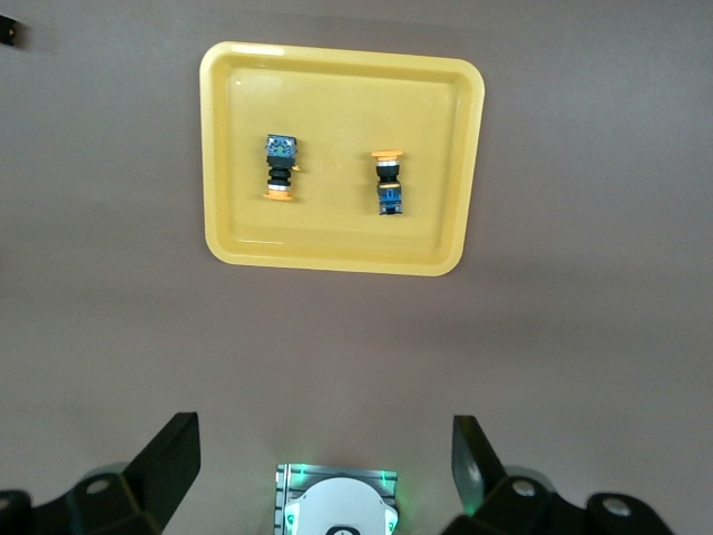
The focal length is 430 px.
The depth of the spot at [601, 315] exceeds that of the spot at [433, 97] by 8.9 cm.
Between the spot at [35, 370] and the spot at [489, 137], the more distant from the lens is the spot at [35, 370].
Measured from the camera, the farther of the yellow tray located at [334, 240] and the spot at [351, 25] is the yellow tray located at [334, 240].
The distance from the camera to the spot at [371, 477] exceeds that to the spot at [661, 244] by 11.1 cm.
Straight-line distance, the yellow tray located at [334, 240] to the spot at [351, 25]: 26.3 cm.
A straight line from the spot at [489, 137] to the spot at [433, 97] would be 8.7 cm long.
